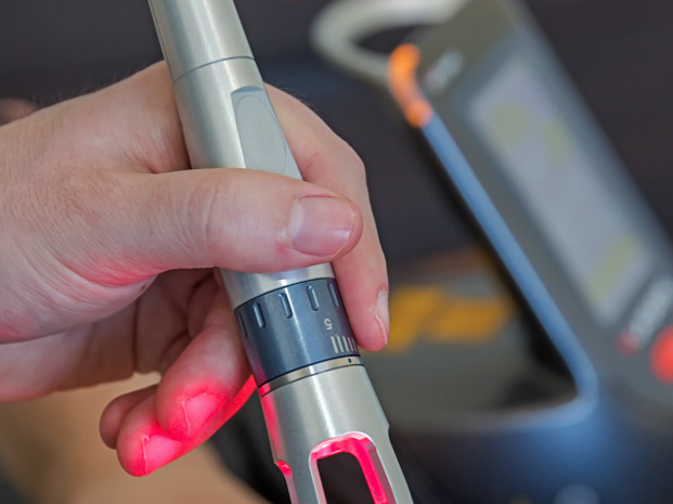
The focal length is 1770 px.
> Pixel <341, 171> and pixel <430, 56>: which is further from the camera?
Pixel <430, 56>.
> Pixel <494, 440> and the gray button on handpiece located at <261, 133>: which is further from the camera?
Pixel <494, 440>.
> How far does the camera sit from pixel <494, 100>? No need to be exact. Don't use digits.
Fifty-seven centimetres.
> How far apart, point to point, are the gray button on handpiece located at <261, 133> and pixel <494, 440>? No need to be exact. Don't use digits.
Seventeen centimetres.
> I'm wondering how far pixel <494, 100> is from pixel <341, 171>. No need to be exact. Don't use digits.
Twelve centimetres.
